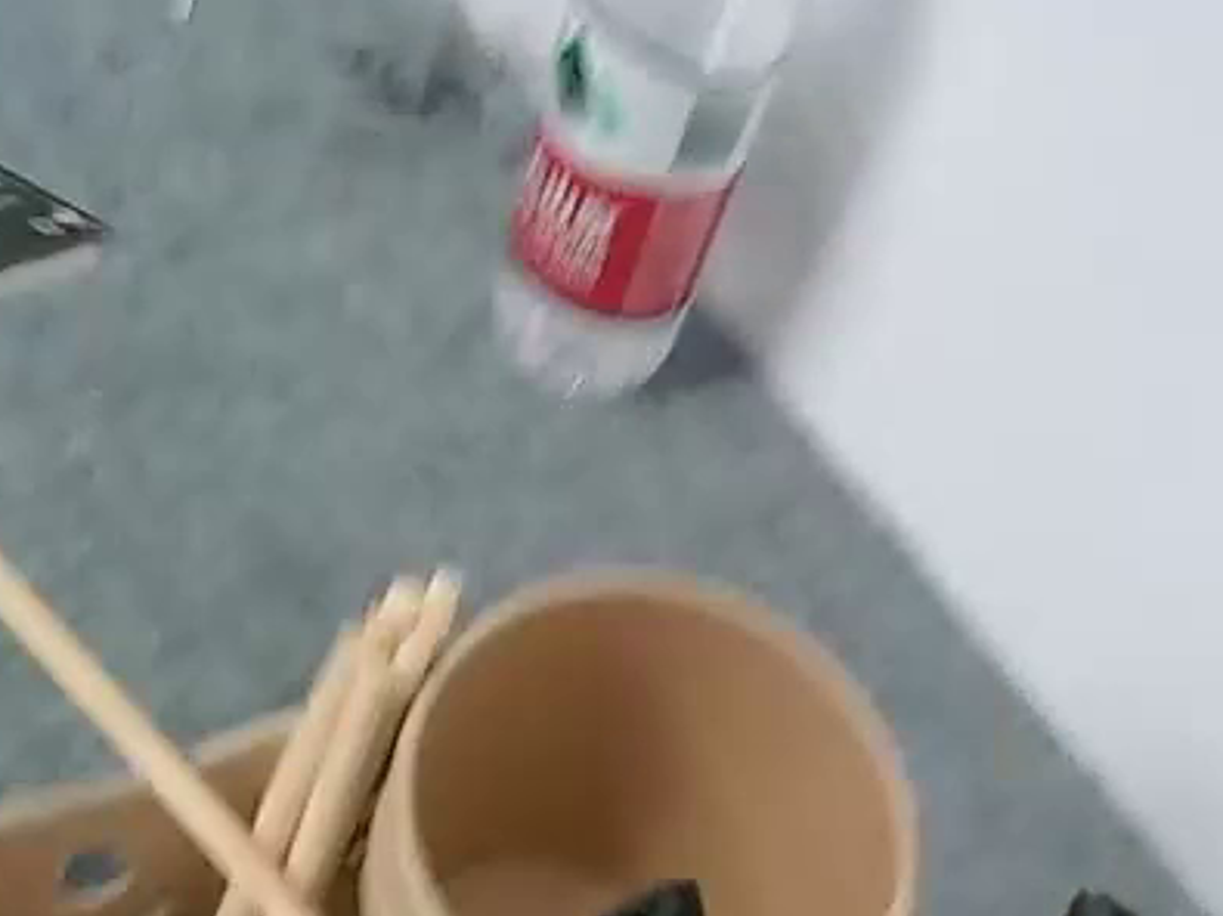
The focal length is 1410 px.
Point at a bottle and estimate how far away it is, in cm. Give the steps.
Position in the image: (676, 29)
Opposite edges: (540, 130), (735, 179)
Span in the image = √((735 - 540)² + (179 - 130)²) = 201 px
True span ≈ 5.9 cm
Depth = focal length × true span / span in the image = 1410 × 5.9 / 201 = 41.4 cm
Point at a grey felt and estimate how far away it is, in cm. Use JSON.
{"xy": [249, 425], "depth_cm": 42.5}
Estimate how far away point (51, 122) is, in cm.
46.6
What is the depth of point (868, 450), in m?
0.492
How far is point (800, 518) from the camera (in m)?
0.479
